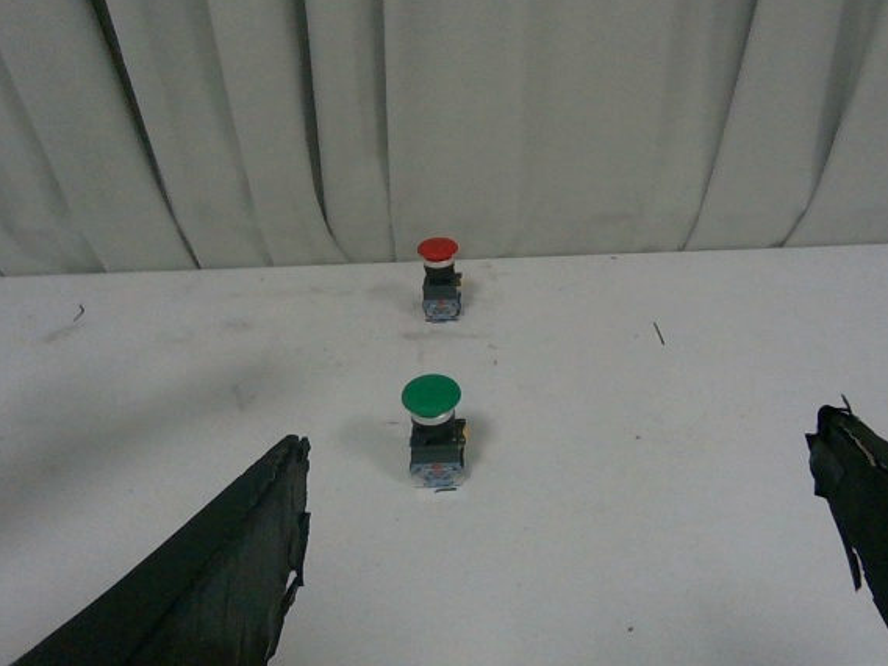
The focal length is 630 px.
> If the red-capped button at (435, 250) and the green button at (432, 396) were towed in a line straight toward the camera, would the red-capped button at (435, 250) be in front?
no
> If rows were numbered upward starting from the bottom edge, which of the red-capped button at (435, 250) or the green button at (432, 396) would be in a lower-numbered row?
the green button
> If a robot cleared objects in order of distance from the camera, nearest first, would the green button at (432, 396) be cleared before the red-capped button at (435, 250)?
yes
